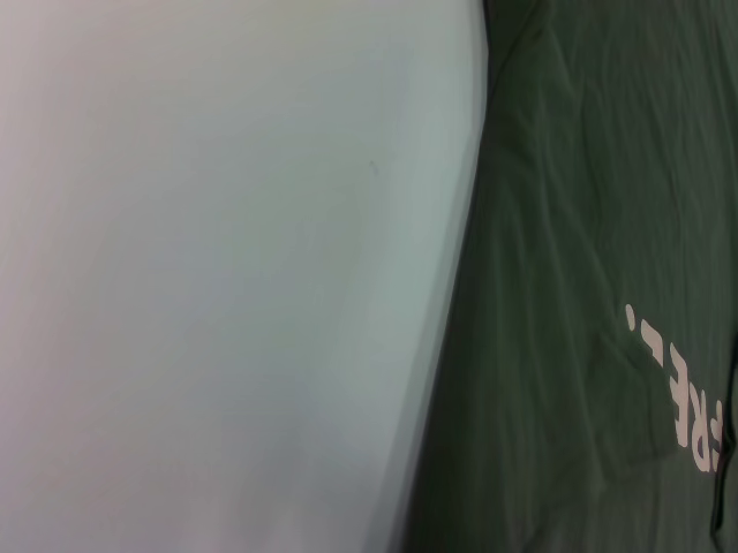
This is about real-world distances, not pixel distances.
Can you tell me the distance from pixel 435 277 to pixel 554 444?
7.8 centimetres

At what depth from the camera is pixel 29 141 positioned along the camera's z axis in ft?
0.42

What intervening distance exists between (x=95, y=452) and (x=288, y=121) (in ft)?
0.31

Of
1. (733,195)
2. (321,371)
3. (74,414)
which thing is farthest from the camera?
(733,195)

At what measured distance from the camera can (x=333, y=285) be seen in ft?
0.61

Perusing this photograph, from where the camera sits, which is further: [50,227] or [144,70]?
[144,70]

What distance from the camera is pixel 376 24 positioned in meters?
0.22

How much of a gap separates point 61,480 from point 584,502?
0.21 meters

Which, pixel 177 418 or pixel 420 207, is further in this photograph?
pixel 420 207

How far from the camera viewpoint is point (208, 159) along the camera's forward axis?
0.16 m

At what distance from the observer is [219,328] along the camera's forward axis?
0.511 feet

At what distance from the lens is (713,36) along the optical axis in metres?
0.57

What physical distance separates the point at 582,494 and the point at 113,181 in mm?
209

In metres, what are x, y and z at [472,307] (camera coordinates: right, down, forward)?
(0.037, 0.009, 0.233)

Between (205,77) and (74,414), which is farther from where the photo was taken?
(205,77)

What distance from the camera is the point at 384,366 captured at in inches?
7.84

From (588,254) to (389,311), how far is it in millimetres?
139

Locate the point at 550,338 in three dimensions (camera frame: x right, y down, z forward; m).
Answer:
(0.070, 0.021, 0.260)

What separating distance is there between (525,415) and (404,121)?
4.14 inches

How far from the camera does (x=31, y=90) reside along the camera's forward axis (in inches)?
5.12

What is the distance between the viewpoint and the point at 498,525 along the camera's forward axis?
21.3 centimetres

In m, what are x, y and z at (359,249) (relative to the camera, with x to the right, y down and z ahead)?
(-0.001, -0.009, 0.198)

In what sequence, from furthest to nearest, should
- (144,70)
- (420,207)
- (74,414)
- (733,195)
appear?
(733,195) → (420,207) → (144,70) → (74,414)
